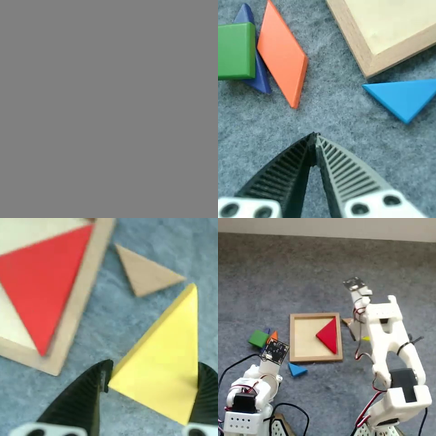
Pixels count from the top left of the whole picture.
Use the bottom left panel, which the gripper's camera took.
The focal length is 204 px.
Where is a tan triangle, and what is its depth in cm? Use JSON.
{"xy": [145, 274], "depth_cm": 12.3}
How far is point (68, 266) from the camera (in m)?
0.124
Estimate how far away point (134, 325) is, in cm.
14.4
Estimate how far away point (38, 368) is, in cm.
15.2
